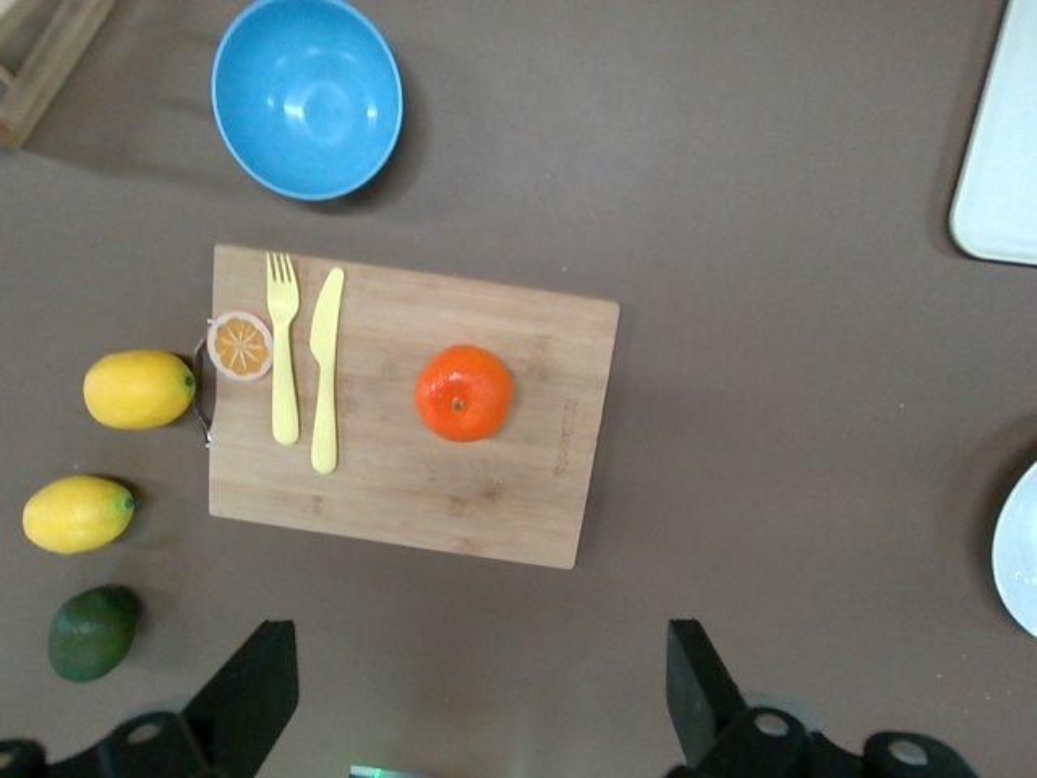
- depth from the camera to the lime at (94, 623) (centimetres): 53.4
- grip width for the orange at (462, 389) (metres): 0.069
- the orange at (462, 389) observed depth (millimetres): 462
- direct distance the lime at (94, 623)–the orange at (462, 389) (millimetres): 387
